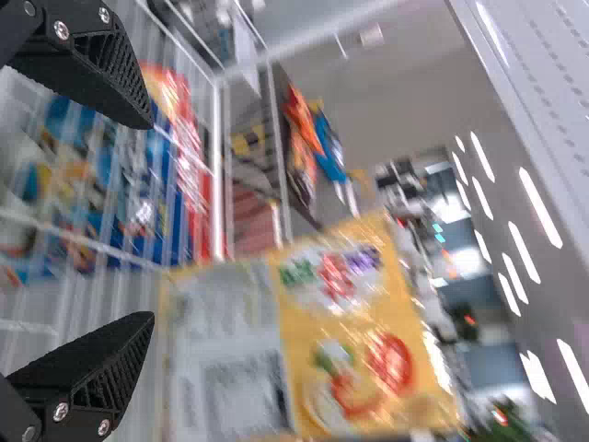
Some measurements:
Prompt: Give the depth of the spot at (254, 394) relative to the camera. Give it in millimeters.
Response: roughly 271 millimeters

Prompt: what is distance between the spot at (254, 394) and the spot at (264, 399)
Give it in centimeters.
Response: roughly 0.9 centimeters

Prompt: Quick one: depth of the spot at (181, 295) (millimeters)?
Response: roughly 337 millimeters

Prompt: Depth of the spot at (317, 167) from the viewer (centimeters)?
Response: roughly 164.1 centimeters

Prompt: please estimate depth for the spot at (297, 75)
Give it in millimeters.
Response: roughly 1968 millimeters

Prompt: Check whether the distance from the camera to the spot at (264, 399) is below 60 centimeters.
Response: yes

